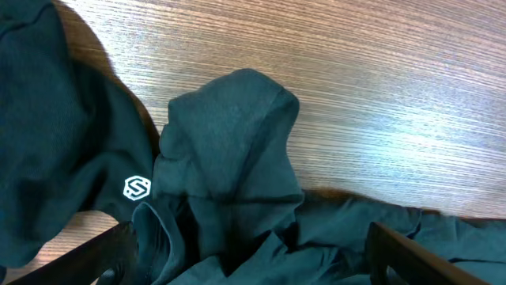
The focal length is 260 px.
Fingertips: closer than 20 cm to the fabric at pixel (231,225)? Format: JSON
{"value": true}

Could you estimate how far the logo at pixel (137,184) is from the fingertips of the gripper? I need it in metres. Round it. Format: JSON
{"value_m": 0.11}

